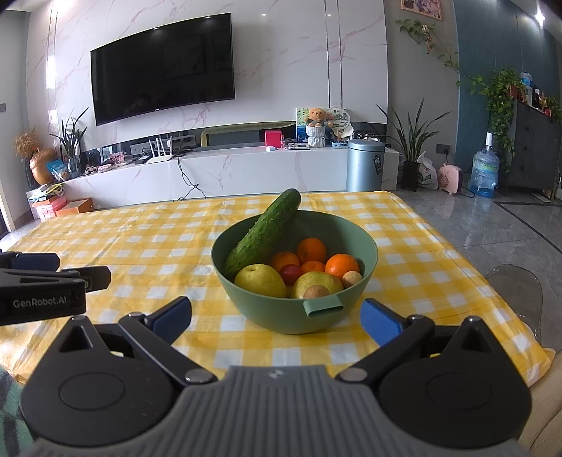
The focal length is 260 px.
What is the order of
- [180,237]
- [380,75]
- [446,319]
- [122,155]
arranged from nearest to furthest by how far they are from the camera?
[446,319], [180,237], [380,75], [122,155]

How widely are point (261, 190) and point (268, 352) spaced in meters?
1.678

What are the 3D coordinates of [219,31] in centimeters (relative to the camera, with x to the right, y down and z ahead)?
(-41.0, -147.2, 142.5)

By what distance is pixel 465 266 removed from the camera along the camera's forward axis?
0.369m

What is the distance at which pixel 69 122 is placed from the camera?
1.675 metres

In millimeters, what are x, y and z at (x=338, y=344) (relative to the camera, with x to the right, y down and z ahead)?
(68, 120, 272)

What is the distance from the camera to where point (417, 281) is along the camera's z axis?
1.155 feet

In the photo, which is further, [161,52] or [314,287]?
[161,52]

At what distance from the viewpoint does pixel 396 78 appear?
170.9 centimetres

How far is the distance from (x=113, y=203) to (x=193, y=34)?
146.0 centimetres

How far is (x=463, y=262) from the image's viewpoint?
381 millimetres

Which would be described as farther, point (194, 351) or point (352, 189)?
point (352, 189)

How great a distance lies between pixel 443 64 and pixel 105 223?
2617mm

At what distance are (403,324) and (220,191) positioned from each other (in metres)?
1.870

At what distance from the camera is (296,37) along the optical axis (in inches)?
61.13

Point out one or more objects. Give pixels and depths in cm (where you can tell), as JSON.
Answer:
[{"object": "yellow checked tablecloth", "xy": [141, 246], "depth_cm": 48.1}, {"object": "small tan round fruit", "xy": [316, 293], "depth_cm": 24.1}, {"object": "green bowl", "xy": [295, 313], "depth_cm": 23.7}, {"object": "cucumber", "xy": [262, 232], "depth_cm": 33.3}, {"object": "yellow pear", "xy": [260, 281], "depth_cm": 27.6}, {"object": "small red fruit", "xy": [291, 273]}]

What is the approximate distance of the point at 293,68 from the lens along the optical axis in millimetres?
1680

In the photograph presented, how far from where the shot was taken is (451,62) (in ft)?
5.094
